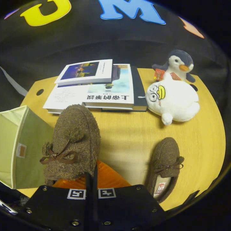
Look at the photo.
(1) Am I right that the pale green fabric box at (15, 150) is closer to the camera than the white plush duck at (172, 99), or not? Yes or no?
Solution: yes
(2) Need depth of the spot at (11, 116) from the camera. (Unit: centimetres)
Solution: I'd estimate 22.5 cm.
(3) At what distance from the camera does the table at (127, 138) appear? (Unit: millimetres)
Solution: The camera is 318 mm from the table at (127, 138).
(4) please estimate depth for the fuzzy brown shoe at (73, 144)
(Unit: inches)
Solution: Its depth is about 4.3 in.
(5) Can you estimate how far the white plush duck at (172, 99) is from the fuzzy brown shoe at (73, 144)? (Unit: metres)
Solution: Straight line: 0.288 m.
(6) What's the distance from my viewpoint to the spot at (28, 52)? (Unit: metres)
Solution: 0.345 m.
